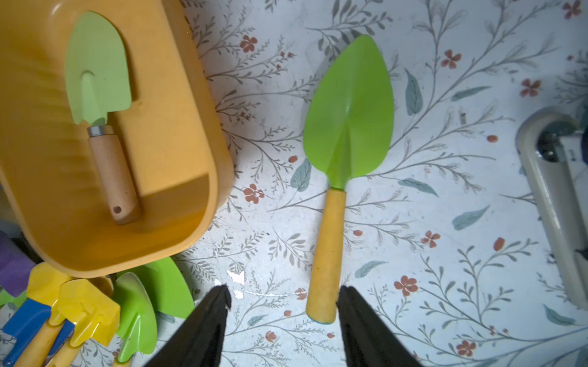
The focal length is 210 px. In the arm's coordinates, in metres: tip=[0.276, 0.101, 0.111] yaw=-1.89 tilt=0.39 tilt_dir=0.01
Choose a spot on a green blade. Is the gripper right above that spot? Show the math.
Green blade: pixel (159, 286)
Where the gripper would land: (300, 224)
Offset right in the picture ≈ -0.150 m
Offset up in the picture ≈ -0.071 m
Picture right, in the arm's axes = (cos(yaw), sin(yaw)) = (cos(-1.89), sin(-1.89)) = (-0.314, -0.949)
Picture up, in the arm's axes = (-sin(yaw), cos(yaw)) = (0.949, -0.314)
Move = offset right × picture right + offset up × picture up = -0.150 × (-0.314, -0.949) + (-0.071) × (0.949, -0.314) = (-0.020, 0.165) m
Goal = tip + move = (0.276, 0.101) + (-0.020, 0.165) = (0.256, 0.266) m
Distance to move = √((-0.020)² + 0.165²) = 0.166 m
Lined up (within 0.02 m)? 0.166 ≥ 0.02, so no
